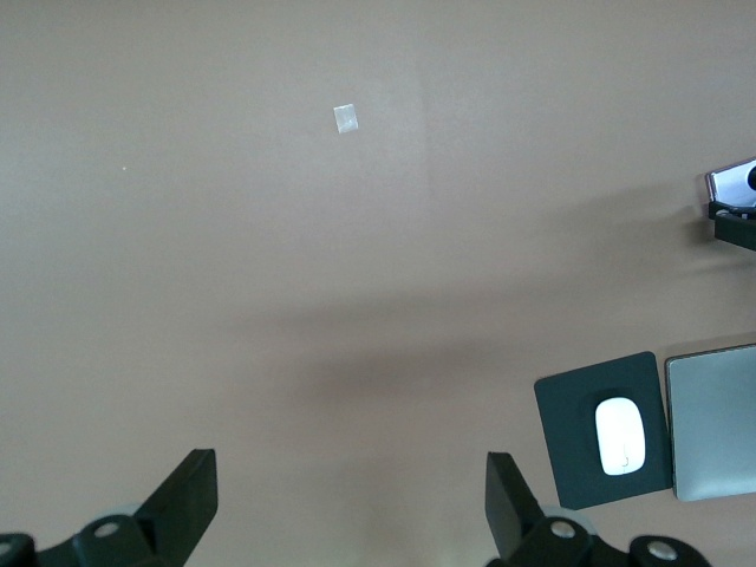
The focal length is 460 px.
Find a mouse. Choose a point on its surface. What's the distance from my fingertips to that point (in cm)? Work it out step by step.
Where the fingertips would meet: at (353, 461), depth ≈ 16.4 cm
Mouse: at (620, 434), depth ≈ 60.3 cm
Ahead = object depth − fingertip depth = 60.3 − 16.4 = 43.9 cm
Right of the fingertips ≈ 32.7 cm
Down from the fingertips ≈ 13.1 cm
Total distance = √(ahead² + right² + down²) = √(43.9² + 32.7² + 13.1²) = 56.3 cm
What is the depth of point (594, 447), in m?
0.619
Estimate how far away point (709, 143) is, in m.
0.542
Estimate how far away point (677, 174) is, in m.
0.549
